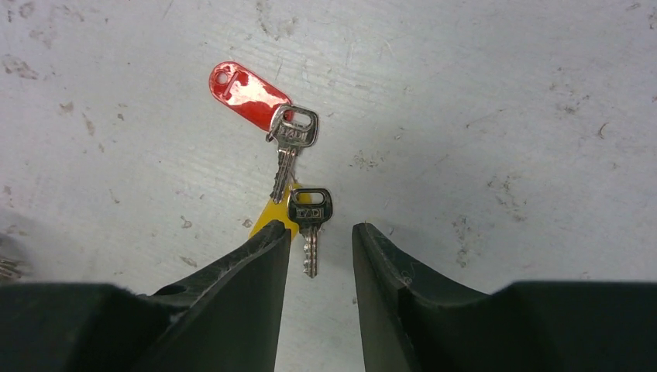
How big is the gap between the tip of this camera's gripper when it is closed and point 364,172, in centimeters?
4.8

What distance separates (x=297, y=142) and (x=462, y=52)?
0.314 feet

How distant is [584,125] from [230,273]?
0.183 metres

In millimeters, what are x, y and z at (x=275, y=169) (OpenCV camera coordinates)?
(-28, -9, 187)

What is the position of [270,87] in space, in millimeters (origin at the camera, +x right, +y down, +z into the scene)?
(-29, -52, 179)

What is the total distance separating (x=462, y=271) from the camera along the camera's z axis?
0.186 metres

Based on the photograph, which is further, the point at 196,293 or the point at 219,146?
the point at 219,146

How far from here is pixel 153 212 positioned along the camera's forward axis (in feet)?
0.650

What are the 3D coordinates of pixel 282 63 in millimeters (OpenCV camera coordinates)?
(-23, -64, 177)

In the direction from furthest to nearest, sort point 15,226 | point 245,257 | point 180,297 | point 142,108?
point 15,226, point 142,108, point 245,257, point 180,297

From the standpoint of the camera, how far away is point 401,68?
172mm

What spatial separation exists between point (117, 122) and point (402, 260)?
180mm

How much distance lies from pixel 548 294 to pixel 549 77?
172 mm

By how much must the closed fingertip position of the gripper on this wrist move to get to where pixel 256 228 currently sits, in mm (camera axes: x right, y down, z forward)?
(-37, 6, 44)

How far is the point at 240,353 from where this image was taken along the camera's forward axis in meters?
0.070

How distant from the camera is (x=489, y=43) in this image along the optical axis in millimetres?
165

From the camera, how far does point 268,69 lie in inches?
7.00

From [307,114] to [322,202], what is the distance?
48 millimetres

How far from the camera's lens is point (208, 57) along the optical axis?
0.590ft

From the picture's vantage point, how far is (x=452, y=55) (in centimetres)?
16.8

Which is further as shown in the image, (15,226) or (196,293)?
(15,226)

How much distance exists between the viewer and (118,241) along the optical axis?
204 millimetres

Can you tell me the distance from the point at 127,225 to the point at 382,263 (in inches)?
6.85

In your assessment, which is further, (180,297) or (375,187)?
(375,187)

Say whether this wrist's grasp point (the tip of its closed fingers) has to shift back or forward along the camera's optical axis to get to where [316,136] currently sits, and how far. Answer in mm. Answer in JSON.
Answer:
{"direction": "forward", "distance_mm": 32}

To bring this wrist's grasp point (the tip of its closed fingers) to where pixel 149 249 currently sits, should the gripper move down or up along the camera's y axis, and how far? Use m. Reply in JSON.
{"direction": "down", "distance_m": 0.020}

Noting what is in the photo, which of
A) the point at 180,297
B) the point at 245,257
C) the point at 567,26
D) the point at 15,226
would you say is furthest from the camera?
the point at 15,226
